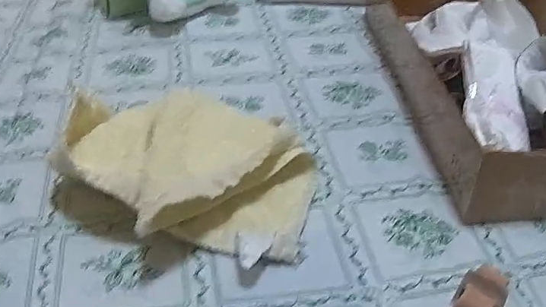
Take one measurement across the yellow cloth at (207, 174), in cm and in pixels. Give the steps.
Physical span ≈ 17.5 cm
Opposite edges: (62, 134), (308, 202)
Span in the image = √((308 − 62)² + (202 − 134)²) = 255 px
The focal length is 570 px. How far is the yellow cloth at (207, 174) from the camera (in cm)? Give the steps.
Depth = focal length × physical span / span in the image = 570 × 17.5 / 255 = 39.1 cm
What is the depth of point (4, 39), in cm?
54.8
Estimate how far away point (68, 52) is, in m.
0.526
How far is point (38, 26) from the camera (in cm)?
56.9
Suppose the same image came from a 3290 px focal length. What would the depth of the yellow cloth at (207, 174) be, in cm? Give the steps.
Depth = focal length × physical span / span in the image = 3290 × 17.5 / 255 = 225.8 cm
